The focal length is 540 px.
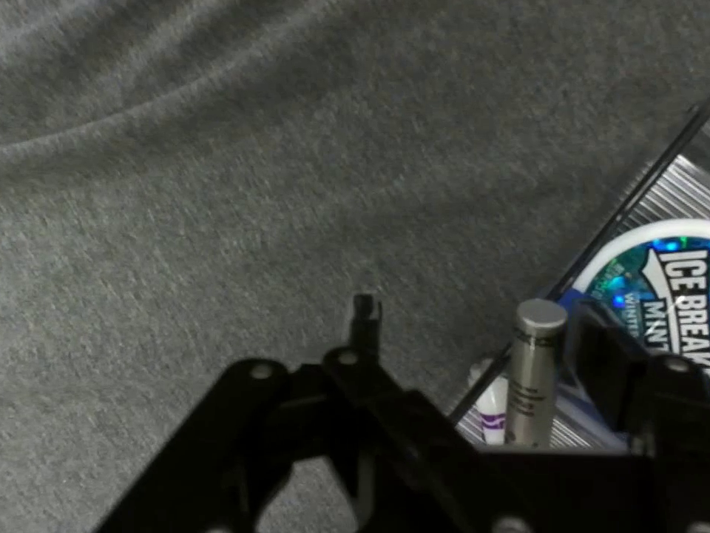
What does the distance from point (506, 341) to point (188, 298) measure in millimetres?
143

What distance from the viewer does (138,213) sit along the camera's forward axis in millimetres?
247

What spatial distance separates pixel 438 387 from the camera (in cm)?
23.9

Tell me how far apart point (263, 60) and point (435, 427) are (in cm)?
18.6

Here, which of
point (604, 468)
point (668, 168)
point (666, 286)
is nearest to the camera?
point (604, 468)

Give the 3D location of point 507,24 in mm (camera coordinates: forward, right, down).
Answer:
(213, 61, -96)

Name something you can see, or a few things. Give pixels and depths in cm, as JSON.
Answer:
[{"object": "mint tin", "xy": [708, 303], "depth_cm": 17.9}, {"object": "silver-grey marker", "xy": [532, 377], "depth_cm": 16.0}, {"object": "white marker", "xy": [491, 411], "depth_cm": 22.0}]

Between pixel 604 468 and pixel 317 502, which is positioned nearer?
pixel 604 468

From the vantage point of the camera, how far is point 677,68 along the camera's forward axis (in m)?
0.20

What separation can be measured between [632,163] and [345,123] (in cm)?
11.8

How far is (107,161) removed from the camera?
245 millimetres

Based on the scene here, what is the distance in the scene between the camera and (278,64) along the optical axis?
0.23 meters

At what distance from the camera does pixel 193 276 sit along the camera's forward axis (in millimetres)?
248

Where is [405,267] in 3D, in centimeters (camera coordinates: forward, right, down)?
(23.4, 2.2, 0.0)

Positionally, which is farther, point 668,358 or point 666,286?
point 666,286

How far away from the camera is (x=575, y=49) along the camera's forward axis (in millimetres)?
210

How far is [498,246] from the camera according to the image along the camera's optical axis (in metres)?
0.23

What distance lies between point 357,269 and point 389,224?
24mm
